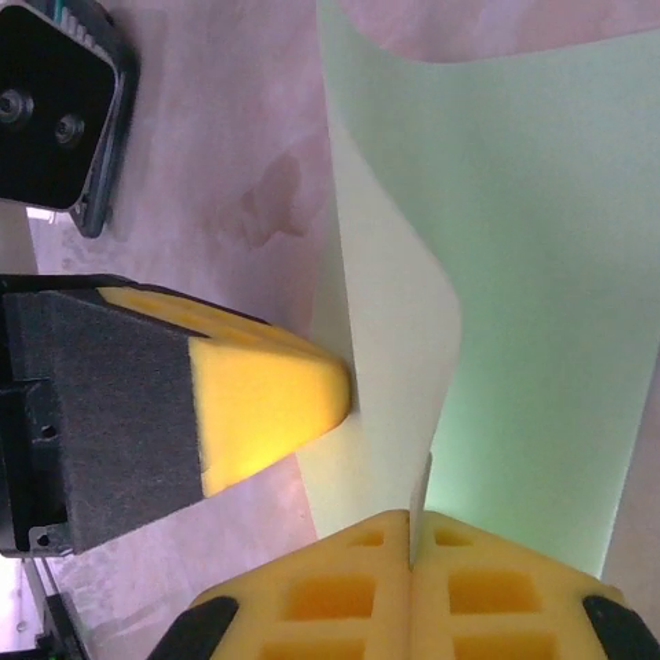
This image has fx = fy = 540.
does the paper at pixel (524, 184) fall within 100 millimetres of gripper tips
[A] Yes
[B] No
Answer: A
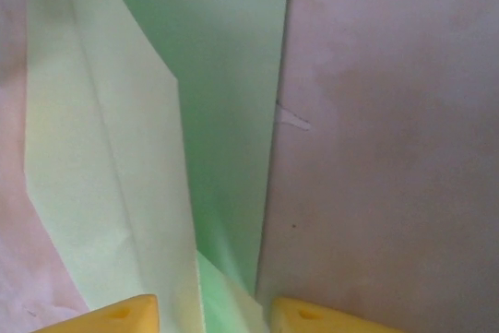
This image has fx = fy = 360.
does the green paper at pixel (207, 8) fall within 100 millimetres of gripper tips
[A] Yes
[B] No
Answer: A
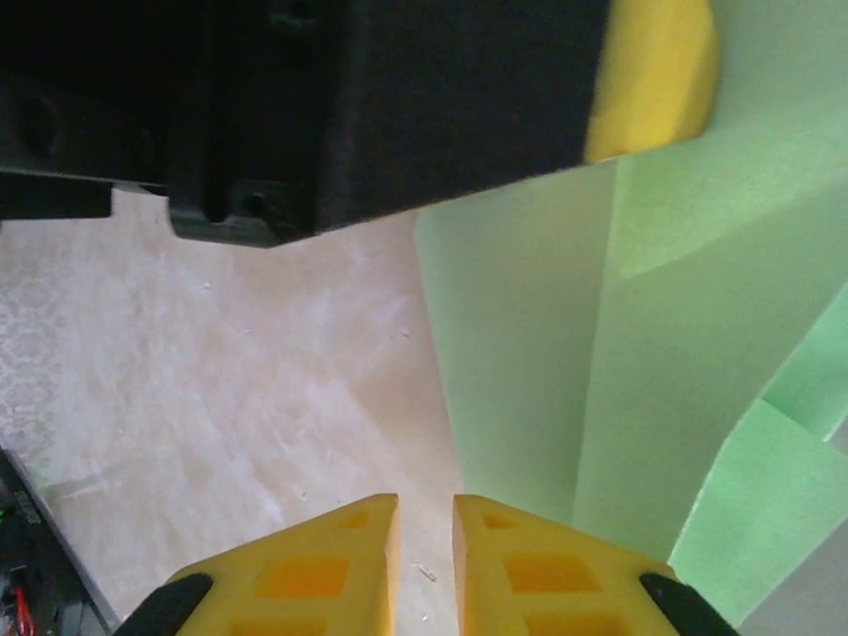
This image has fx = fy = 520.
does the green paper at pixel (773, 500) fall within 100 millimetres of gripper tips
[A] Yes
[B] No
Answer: A
